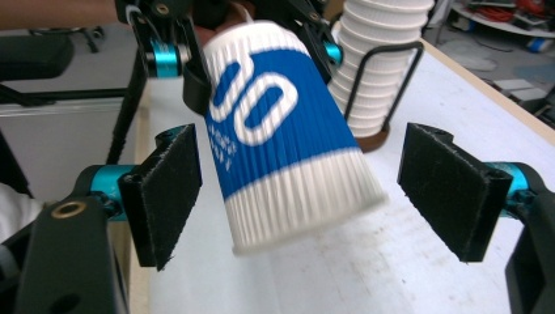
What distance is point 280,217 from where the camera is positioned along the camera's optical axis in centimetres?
10.0

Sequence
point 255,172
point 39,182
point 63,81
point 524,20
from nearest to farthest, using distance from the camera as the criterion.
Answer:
1. point 255,172
2. point 39,182
3. point 63,81
4. point 524,20

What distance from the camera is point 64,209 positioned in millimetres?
66

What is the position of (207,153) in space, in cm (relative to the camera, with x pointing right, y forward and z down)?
(-7.9, 31.9, -0.3)

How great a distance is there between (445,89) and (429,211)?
446mm

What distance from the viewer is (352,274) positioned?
0.236 m

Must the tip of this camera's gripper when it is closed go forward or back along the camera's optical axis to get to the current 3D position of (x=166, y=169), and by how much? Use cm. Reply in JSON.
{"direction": "back", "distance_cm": 3.0}

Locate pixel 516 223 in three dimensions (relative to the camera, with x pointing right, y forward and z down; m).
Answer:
(0.241, 0.284, 0.067)

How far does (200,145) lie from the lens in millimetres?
327

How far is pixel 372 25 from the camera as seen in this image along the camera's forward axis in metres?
0.249

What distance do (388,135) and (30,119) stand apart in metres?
1.545

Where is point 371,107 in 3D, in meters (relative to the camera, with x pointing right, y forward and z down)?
(0.102, 0.310, -0.053)

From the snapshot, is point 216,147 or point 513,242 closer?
point 216,147

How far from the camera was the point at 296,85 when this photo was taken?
0.382 feet

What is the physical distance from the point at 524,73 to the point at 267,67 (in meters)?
2.699

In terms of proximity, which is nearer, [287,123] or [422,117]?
[287,123]

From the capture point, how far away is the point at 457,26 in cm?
258.4

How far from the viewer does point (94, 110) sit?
134.2 cm

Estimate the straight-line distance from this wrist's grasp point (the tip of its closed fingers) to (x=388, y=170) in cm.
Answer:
24.0

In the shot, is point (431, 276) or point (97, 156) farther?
point (97, 156)

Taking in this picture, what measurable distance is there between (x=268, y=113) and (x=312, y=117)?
0.056 feet

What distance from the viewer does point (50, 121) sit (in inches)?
49.93

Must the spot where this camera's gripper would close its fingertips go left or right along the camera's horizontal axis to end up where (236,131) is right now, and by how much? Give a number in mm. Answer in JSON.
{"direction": "left", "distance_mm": 25}

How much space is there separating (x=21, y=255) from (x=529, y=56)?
10.292 ft

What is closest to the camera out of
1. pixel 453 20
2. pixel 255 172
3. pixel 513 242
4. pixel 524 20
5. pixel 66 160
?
pixel 255 172

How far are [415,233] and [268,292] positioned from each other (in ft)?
0.487

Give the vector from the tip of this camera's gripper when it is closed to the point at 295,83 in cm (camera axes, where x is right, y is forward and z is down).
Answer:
(-0.2, 0.5, -3.7)
